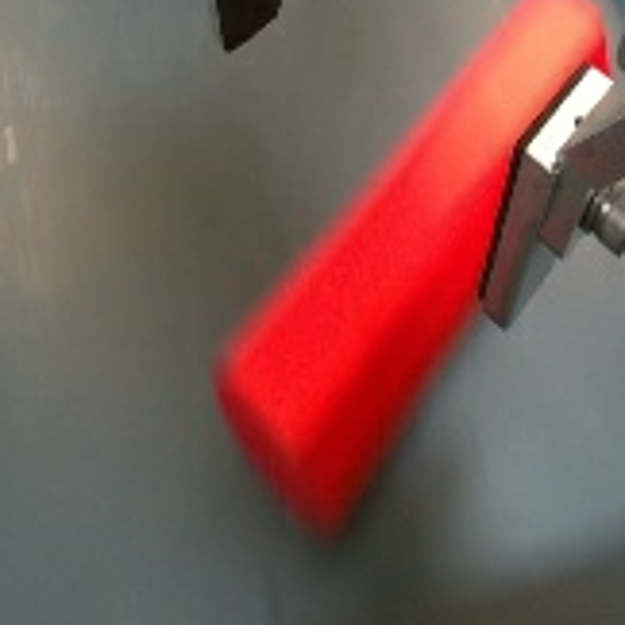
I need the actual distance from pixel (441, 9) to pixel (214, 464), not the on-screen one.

Best guess: 17.0 centimetres.

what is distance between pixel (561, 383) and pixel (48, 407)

Around 15.0 centimetres.

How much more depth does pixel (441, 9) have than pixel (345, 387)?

It's 10.6 centimetres farther away.

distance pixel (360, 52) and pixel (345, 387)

It's about 13.4 centimetres.

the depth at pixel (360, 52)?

23.7 centimetres.

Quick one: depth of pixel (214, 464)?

About 17.0 centimetres from the camera.

